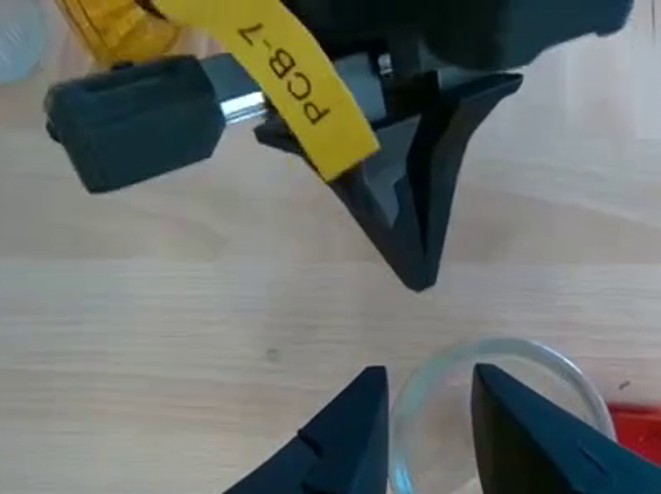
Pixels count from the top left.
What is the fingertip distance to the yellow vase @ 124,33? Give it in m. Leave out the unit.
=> 0.328
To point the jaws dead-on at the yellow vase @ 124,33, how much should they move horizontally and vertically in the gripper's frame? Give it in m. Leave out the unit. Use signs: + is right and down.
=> (-0.168, -0.092)
